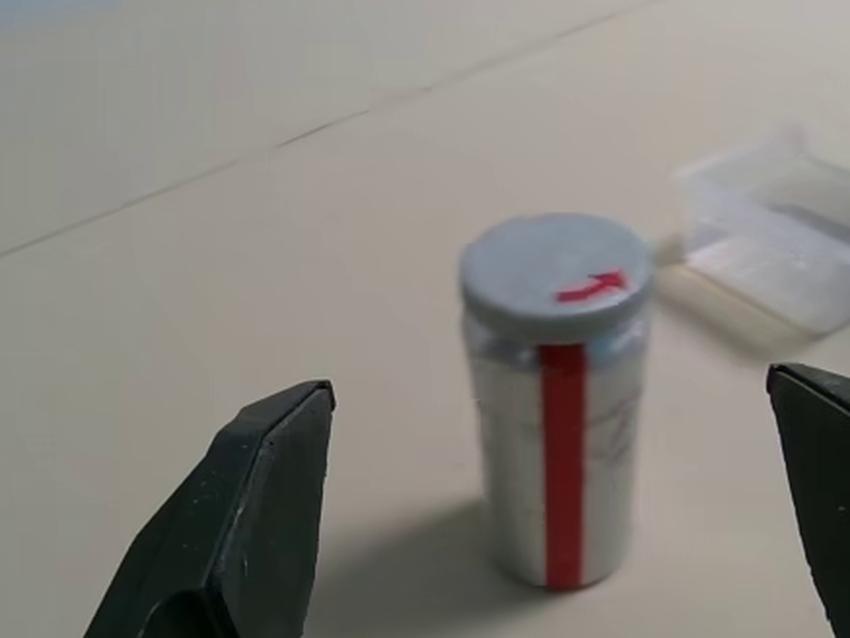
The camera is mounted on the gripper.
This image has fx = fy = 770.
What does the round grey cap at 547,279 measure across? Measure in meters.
~0.046 m
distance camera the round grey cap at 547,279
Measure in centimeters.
~18.4 cm
